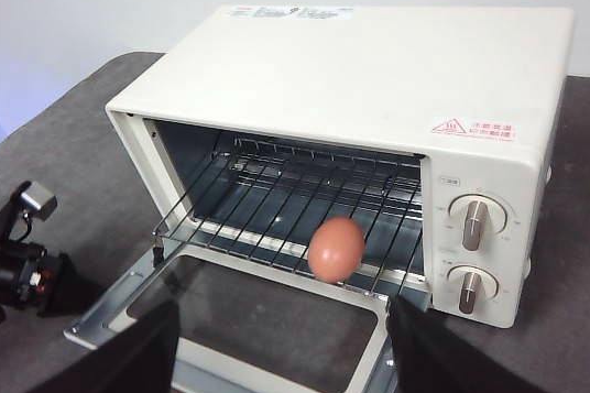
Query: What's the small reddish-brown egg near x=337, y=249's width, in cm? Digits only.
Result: 4.4
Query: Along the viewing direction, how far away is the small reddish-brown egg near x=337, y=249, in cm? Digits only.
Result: 41.0
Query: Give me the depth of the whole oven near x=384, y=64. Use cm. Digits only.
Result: 40.3
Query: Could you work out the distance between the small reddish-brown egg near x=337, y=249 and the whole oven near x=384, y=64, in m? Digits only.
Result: 0.156
